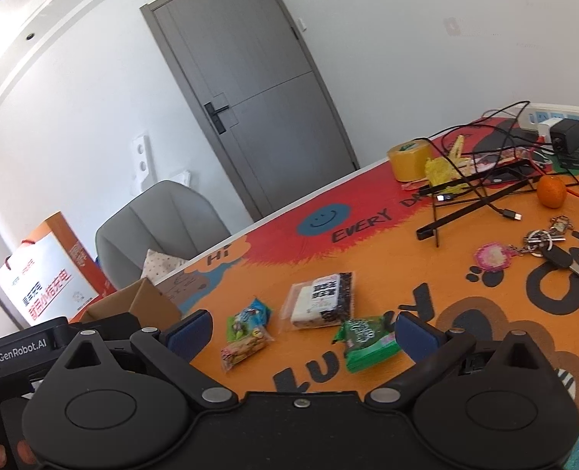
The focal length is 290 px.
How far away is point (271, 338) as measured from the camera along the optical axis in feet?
0.938

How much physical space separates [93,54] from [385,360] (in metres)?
2.321

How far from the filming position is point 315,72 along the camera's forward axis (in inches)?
68.05

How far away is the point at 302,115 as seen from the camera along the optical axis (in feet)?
6.049

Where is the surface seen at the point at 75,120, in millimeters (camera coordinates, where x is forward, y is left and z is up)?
(1501, 1544, 831)

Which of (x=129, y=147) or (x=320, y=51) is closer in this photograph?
(x=320, y=51)

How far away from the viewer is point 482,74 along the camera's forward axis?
0.539 metres

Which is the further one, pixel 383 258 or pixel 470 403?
pixel 383 258

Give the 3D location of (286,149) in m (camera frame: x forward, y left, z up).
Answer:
(1.918, 0.027, 0.590)

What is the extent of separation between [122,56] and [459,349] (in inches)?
86.76

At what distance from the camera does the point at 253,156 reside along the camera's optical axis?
1897 mm

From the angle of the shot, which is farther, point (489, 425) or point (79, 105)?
point (79, 105)

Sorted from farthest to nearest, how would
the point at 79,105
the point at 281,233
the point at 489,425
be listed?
the point at 79,105
the point at 281,233
the point at 489,425

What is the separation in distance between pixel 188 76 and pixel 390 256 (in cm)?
184.2

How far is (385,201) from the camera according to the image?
431 mm

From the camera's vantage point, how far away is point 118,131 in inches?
63.97

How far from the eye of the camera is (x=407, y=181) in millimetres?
447

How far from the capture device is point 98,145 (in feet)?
5.311

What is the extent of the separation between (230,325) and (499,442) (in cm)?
31.4

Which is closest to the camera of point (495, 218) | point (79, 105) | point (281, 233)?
point (495, 218)

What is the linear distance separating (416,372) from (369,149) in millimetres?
1771

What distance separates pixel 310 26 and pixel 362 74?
542 mm

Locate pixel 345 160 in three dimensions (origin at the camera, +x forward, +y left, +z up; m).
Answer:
(2.018, -0.404, 0.549)
